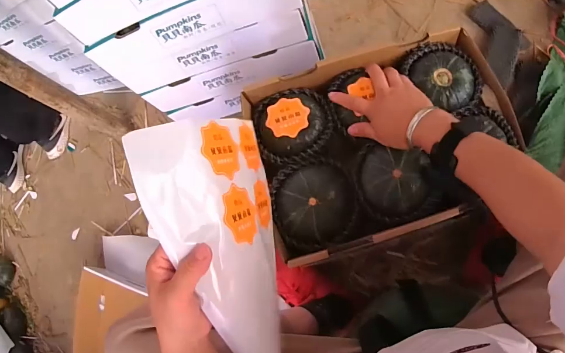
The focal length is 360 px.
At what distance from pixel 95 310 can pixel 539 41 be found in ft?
4.282

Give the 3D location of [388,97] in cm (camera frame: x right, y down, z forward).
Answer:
(13.7, -10.4, 44.7)

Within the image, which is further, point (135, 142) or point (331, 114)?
point (331, 114)

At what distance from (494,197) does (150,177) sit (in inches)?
12.55

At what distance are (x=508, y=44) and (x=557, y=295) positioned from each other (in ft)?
2.188

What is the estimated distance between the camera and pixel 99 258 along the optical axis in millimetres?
848

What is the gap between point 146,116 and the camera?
2.864ft

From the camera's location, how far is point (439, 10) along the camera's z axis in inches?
29.62

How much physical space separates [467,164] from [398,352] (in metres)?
0.226

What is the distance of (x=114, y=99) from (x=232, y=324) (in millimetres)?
823

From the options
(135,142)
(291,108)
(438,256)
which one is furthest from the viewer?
(438,256)

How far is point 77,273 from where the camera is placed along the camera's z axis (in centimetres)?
85.5

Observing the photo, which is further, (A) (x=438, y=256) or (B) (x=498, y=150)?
(A) (x=438, y=256)

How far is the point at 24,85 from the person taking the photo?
1.659ft

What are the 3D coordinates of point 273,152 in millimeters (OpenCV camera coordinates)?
(-13, -34, 506)

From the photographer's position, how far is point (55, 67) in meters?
0.759

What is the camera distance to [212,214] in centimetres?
31.9

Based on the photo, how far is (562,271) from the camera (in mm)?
213

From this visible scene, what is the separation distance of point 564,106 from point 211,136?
0.707m

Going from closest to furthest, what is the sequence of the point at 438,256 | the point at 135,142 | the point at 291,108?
the point at 135,142
the point at 291,108
the point at 438,256

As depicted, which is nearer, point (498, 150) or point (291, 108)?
point (498, 150)

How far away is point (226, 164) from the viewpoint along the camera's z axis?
35.5 cm

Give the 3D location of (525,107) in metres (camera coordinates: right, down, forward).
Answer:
(0.521, -0.148, 0.636)
